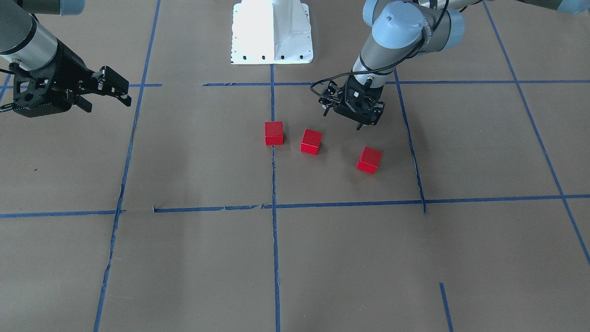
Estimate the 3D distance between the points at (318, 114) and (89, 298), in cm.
74.5
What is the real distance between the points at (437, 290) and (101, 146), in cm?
95.5
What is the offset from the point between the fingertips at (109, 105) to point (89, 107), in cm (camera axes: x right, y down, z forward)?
-4.3, 0.5, 0.0
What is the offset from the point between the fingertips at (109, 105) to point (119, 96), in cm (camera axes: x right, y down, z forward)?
4.7, -0.8, -4.8
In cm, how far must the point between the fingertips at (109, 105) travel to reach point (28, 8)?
20.2
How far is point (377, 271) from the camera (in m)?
0.779
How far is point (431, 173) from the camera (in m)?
0.891
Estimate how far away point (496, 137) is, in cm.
95.4
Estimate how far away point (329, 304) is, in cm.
74.5
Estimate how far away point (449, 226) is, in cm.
83.6
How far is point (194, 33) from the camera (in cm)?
106.8
